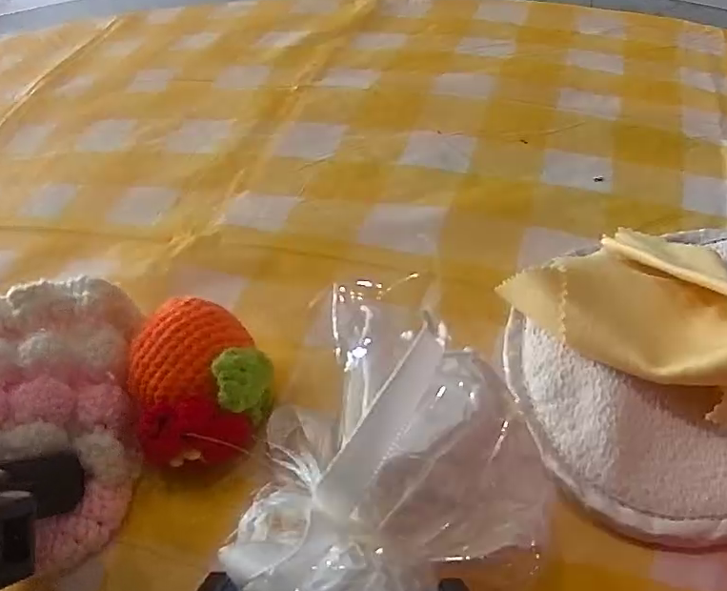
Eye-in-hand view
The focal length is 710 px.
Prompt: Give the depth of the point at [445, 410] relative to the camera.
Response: 0.15 m

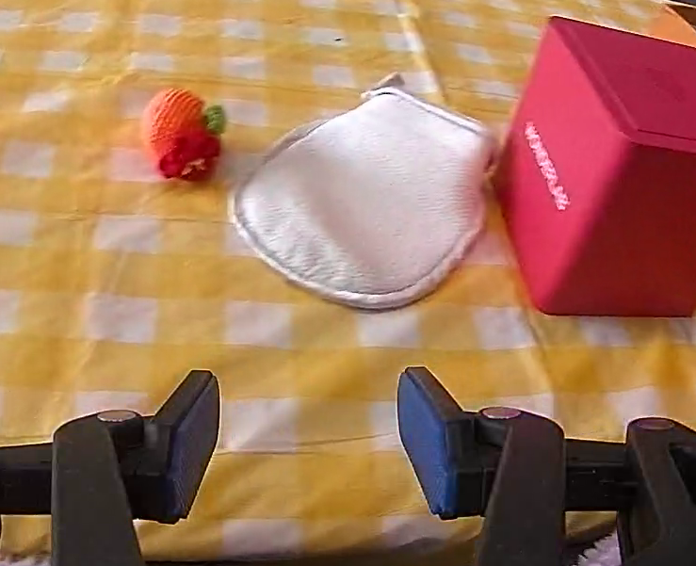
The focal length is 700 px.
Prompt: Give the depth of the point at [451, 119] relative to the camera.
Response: 0.40 m

